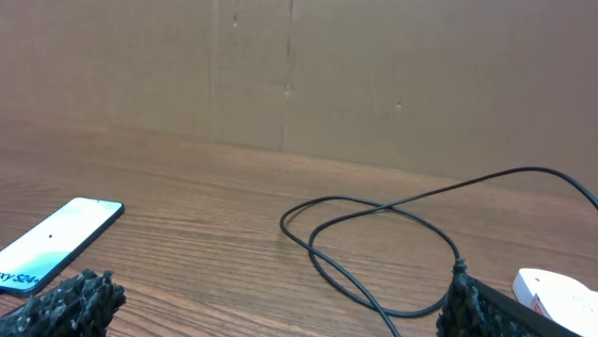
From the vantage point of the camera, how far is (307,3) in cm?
56.0

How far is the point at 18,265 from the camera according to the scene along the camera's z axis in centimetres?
33.1

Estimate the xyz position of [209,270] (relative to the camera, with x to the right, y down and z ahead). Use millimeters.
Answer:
(-95, 107, 361)

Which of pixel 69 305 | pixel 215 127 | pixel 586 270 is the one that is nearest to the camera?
pixel 69 305

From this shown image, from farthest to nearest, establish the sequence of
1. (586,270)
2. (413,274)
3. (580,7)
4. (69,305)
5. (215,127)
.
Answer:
(215,127), (580,7), (586,270), (413,274), (69,305)

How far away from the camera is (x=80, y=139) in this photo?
64.6 cm

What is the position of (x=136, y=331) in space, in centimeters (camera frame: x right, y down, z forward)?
(-13.9, 13.9, 28.8)

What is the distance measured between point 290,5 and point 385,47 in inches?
6.68

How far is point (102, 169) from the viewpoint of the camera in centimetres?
54.4

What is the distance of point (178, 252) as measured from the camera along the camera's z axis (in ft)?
1.255

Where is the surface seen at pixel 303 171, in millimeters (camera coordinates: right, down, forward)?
(6, 4, 595)

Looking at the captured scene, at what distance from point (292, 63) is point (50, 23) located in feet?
1.676

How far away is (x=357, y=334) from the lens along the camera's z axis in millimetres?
307

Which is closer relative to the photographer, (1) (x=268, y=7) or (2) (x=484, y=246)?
(2) (x=484, y=246)

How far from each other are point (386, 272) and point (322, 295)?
82mm

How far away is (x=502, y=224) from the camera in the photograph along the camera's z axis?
49.0cm

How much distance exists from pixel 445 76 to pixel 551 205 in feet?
0.846

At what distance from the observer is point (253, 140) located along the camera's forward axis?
2.190 ft

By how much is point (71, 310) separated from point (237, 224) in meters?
0.369

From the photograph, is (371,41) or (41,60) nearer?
(371,41)

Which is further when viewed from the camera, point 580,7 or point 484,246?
point 580,7

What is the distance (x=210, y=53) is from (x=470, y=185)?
0.509 m

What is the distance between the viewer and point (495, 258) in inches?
16.53
